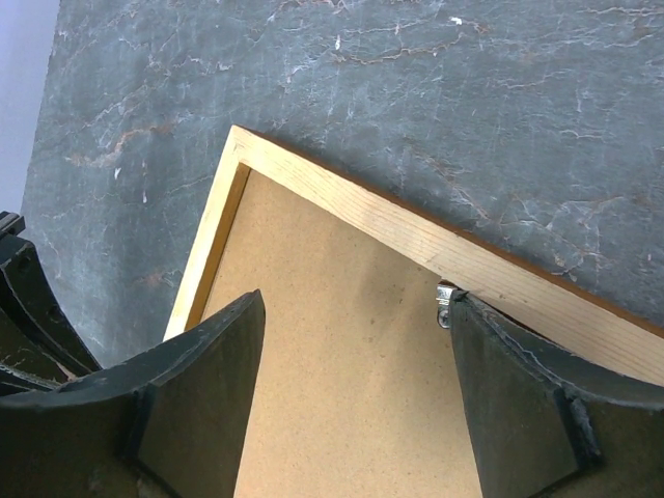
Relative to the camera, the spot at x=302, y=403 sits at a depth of 19.6 centimeters.
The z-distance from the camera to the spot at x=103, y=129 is 36.0 centimeters.
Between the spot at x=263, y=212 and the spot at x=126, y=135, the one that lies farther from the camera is the spot at x=126, y=135.
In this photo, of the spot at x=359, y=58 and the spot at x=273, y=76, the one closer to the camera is the spot at x=359, y=58.
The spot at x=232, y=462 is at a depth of 11.5 centimeters.
